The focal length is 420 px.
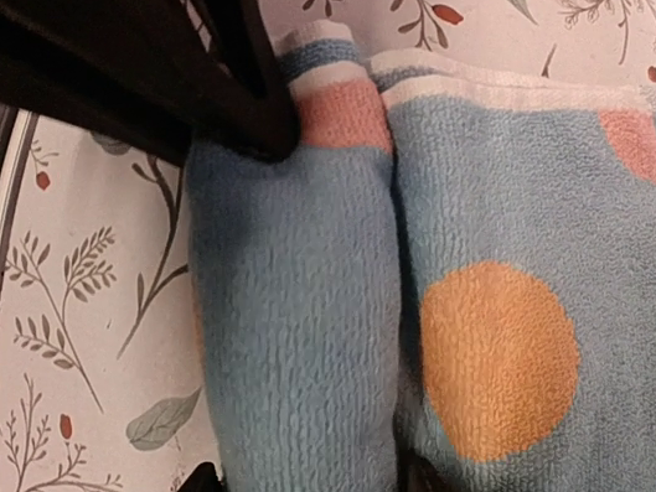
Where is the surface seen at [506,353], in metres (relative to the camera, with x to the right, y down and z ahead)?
(0.040, 0.024, 0.087)

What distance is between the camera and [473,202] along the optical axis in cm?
9.5

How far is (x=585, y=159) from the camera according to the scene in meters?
0.10

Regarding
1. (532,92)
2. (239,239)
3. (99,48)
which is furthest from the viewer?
(532,92)

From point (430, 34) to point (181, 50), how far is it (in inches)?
3.63

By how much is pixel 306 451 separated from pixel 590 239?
0.285 feet

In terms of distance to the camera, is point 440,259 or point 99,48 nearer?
point 99,48

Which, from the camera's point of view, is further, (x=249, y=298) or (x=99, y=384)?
(x=99, y=384)

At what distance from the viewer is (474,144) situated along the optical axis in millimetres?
99

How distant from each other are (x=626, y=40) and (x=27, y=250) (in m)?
0.24

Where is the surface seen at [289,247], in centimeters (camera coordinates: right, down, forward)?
(-0.8, 0.0, 8.2)

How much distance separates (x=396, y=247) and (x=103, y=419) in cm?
10.2

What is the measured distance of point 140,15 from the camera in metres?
0.06

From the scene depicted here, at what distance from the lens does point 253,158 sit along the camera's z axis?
9.2 cm

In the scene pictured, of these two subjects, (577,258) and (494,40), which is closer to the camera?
(577,258)

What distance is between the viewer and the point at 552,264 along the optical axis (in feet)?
0.31

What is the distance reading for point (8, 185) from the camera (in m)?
0.14

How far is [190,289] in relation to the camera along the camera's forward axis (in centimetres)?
11.7

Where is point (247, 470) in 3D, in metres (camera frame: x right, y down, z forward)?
(-0.016, 0.044, 0.074)

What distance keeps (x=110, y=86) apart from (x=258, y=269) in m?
0.05

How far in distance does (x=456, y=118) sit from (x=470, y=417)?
0.230 ft

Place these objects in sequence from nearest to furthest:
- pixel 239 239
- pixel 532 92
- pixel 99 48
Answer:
pixel 99 48 < pixel 239 239 < pixel 532 92

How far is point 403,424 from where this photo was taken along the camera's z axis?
0.09m
